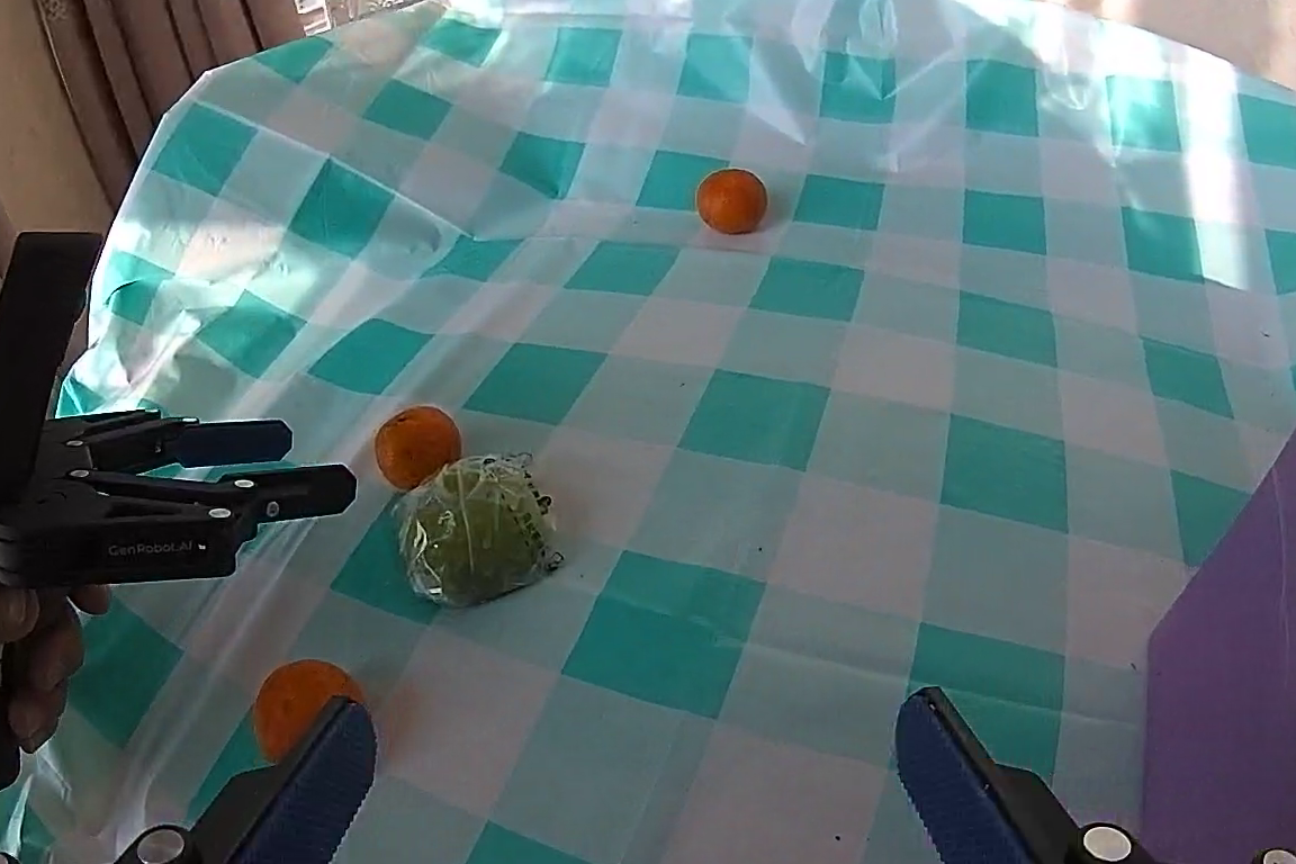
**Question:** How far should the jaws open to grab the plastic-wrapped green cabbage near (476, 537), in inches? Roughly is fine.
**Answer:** Around 2 in

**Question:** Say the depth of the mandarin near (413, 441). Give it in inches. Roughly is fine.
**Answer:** Around 11 in

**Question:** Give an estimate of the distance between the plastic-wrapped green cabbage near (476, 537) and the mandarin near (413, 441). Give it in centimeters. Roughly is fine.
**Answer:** Around 7 cm

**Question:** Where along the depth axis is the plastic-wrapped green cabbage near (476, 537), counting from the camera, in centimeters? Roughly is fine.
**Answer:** Around 24 cm

